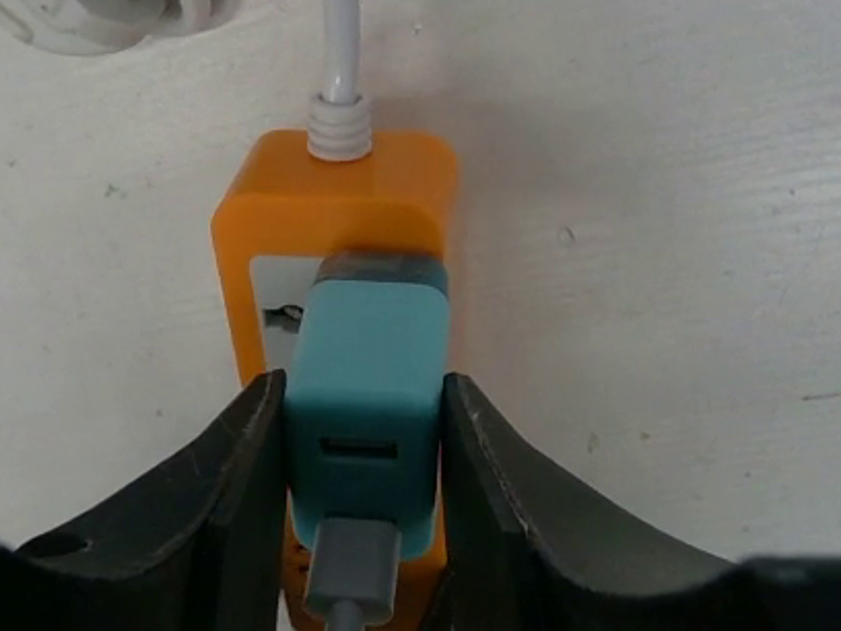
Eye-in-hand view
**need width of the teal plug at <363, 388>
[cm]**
About 2.5 centimeters across.

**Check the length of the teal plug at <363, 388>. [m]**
Approximately 0.050 meters.

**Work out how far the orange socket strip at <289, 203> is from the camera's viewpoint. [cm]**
15.9 centimeters or so.

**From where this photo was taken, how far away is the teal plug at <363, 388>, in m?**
Depth: 0.134 meters.

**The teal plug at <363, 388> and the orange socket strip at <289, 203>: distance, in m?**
They're about 0.044 meters apart.

